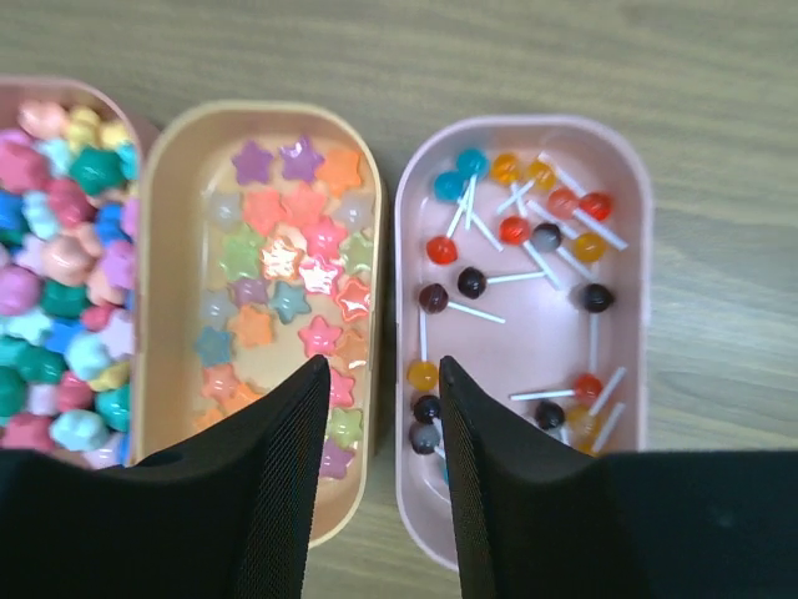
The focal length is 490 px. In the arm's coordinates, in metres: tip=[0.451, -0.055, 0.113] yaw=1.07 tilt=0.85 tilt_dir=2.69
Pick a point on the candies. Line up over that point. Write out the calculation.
Candies: pixel (289, 290)
Spot straight below the gripper: (397, 343)
Offset right in the image ≈ -0.053 m
Offset up in the image ≈ 0.024 m
Image right, in the arm's axes = (cos(yaw), sin(yaw)) = (cos(1.07), sin(1.07)) = (0.480, 0.877)
Image up, in the arm's axes = (-sin(yaw), cos(yaw)) = (-0.877, 0.480)
Move = offset right × image right + offset up × image up = -0.053 × (0.480, 0.877) + 0.024 × (-0.877, 0.480) = (-0.046, -0.035) m
Target = tip + move = (0.451, -0.055) + (-0.046, -0.035) = (0.405, -0.090) m
Distance to move = √((-0.046)² + (-0.035)²) = 0.058 m
Lined up before the move (within 0.02 m)? 0.058 ≥ 0.02, so no
